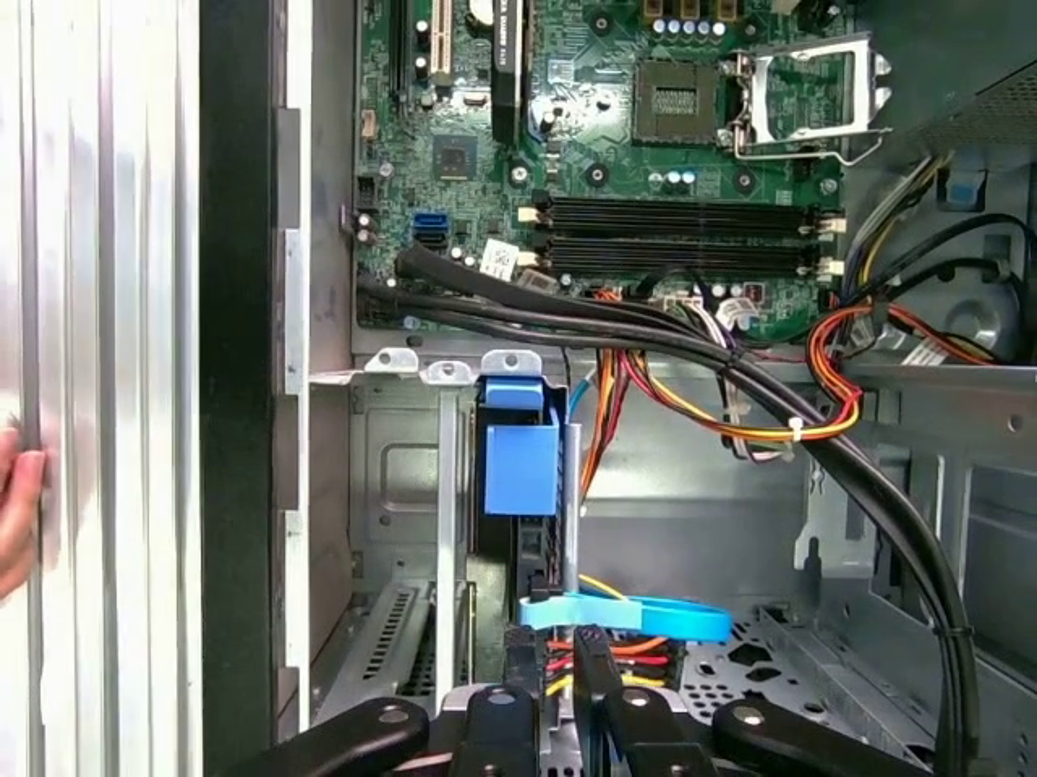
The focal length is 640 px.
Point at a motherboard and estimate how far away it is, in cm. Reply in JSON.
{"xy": [545, 144], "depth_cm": 31.9}
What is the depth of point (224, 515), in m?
0.168
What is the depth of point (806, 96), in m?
0.320
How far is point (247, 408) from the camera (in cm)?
16.7
